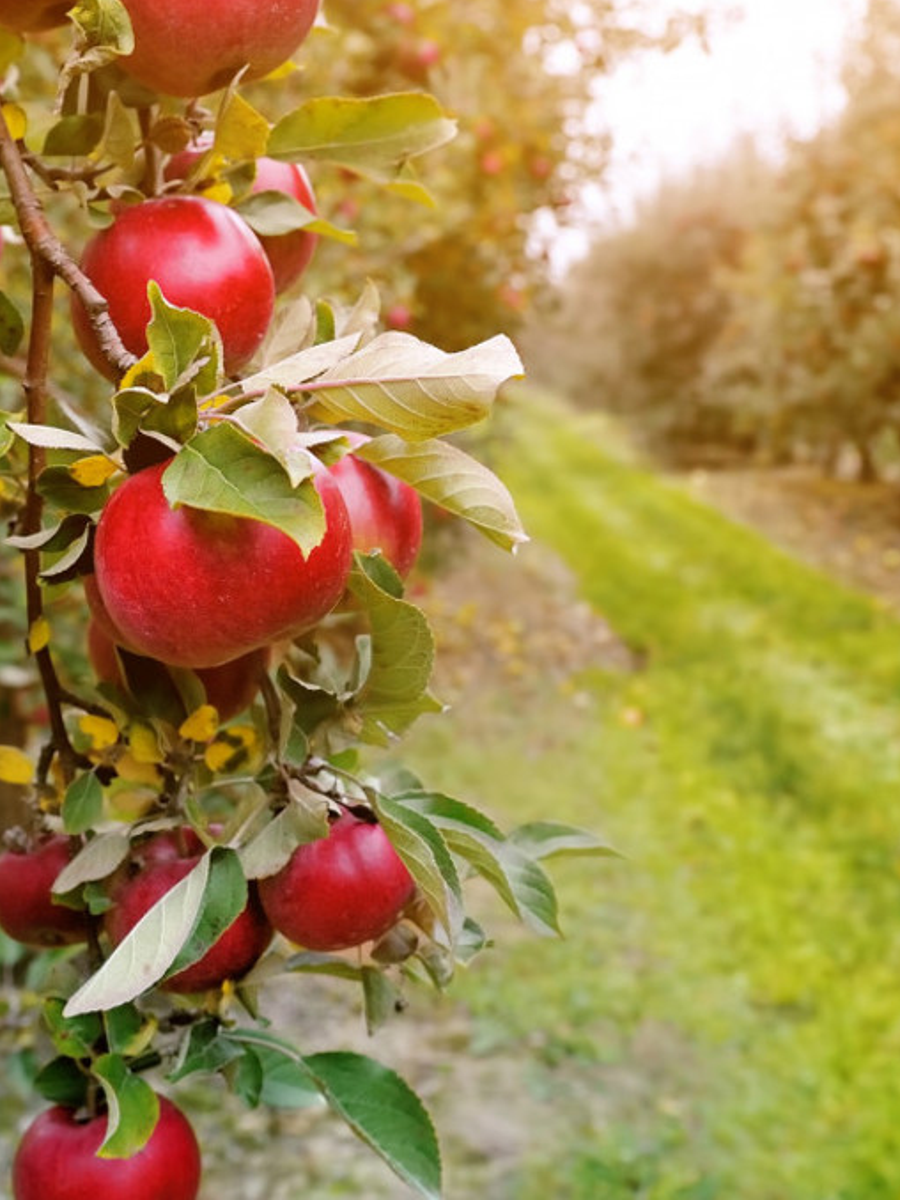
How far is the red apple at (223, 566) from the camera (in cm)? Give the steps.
Opposite edges: (93, 566), (352, 566)
True span ~ 12.3 cm
Span in the image = 352 - 93 = 259 px
Focal length ~ 1370 px
Distance = focal length * true span / span in the image = 1370 * 12.3 / 259 = 65.1 cm
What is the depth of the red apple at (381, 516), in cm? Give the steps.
Opposite edges: (329, 470), (423, 524)
True span ~ 6.1 cm
Span in the image = sqrt((423 - 329)**2 + (524 - 470)**2) = 108 px
Distance = focal length * true span / span in the image = 1370 * 6.1 / 108 = 77.4 cm
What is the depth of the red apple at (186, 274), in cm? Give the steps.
Opposite edges: (83, 272), (274, 274)
True span ~ 10.5 cm
Span in the image = sqrt((274 - 83)**2 + (274 - 272)**2) = 191 px
Distance = focal length * true span / span in the image = 1370 * 10.5 / 191 = 75.3 cm
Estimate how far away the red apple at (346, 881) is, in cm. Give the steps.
Opposite edges: (277, 933), (392, 844)
True span ~ 8.4 cm
Span in the image = sqrt((392 - 277)**2 + (933 - 844)**2) = 145 px
Distance = focal length * true span / span in the image = 1370 * 8.4 / 145 = 79.4 cm
